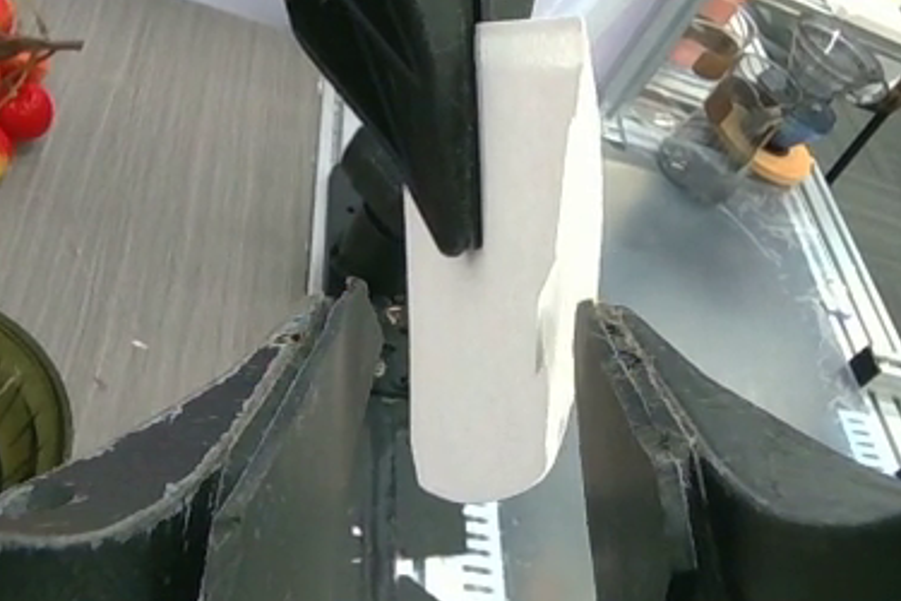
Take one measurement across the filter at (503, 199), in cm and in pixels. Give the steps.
Real size ≈ 10.4 cm
Edge pixels: (503, 22), (503, 498)
Size in pixels = 498 − 22 = 476 px
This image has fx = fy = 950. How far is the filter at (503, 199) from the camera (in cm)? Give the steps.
Depth = focal length × real size ÷ size in pixels = 950 × 10.4 ÷ 476 = 20.8 cm
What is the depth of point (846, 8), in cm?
142.7
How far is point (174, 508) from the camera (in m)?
0.067
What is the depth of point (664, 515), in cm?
8.2
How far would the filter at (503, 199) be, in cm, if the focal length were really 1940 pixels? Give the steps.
Depth = focal length × real size ÷ size in pixels = 1940 × 10.4 ÷ 476 = 42.4 cm
